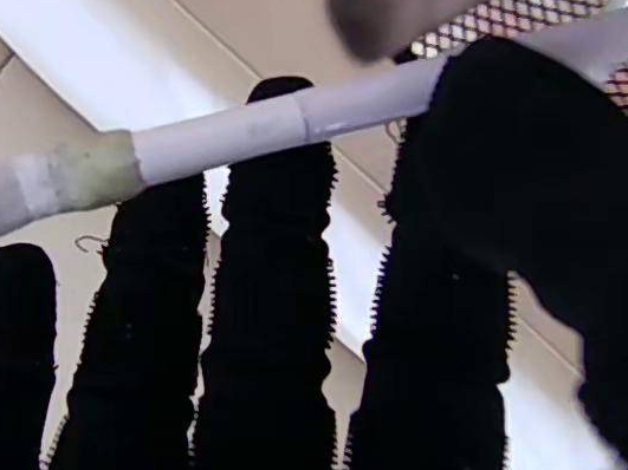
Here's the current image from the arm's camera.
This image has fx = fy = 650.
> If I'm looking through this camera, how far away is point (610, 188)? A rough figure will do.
7 cm from the camera.
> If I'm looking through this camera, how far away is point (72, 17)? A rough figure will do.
27 cm from the camera.
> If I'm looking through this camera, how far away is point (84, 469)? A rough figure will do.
11 cm from the camera.
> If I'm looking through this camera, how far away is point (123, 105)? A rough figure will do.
30 cm from the camera.
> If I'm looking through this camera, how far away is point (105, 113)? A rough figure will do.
31 cm from the camera.
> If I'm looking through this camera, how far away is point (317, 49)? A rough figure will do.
32 cm from the camera.
